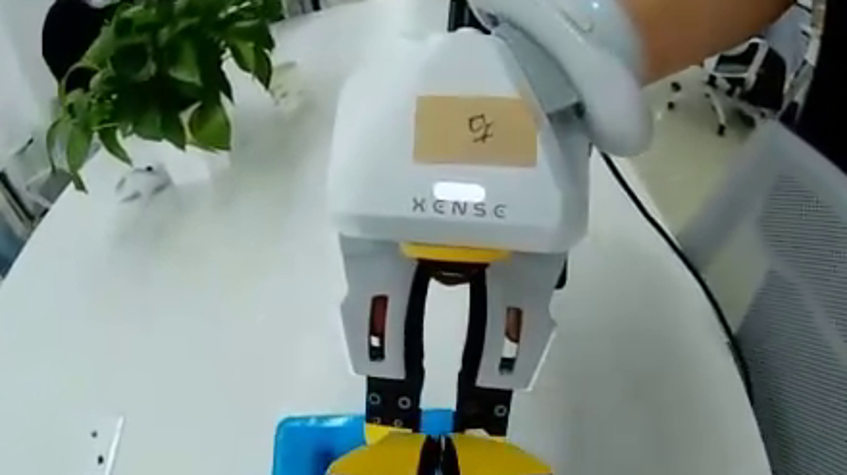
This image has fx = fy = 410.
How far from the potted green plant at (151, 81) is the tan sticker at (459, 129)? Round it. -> Estimated: 0.51 meters.
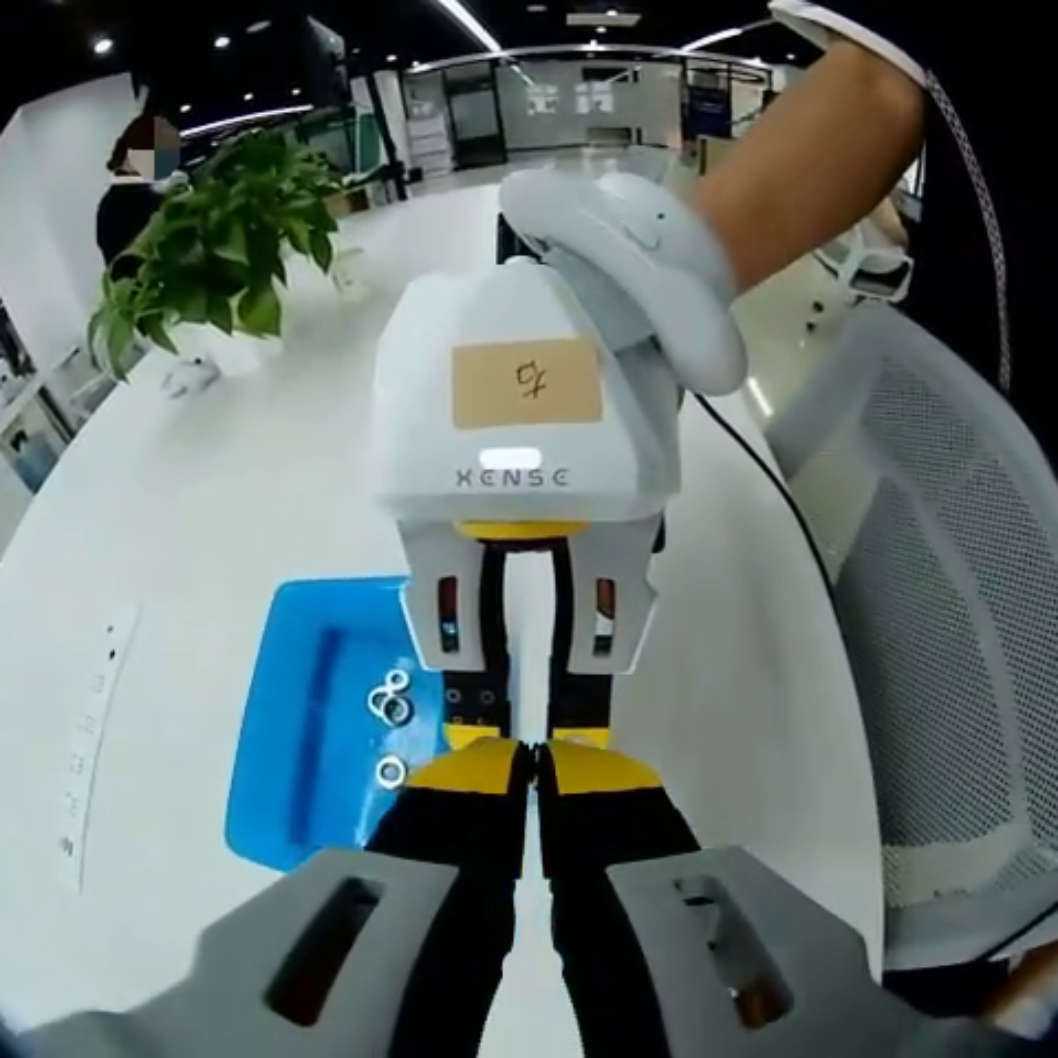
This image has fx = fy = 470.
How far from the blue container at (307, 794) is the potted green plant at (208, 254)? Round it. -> Estimated: 0.54 meters.
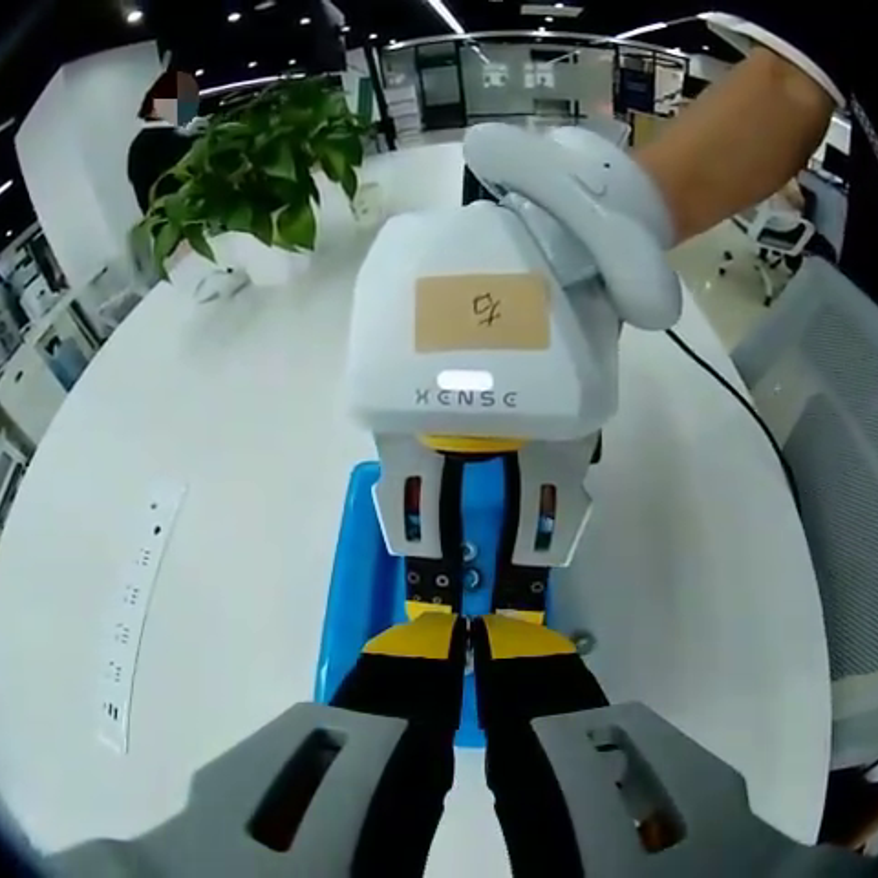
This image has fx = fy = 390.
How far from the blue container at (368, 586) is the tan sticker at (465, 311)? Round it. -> Estimated: 0.21 meters.
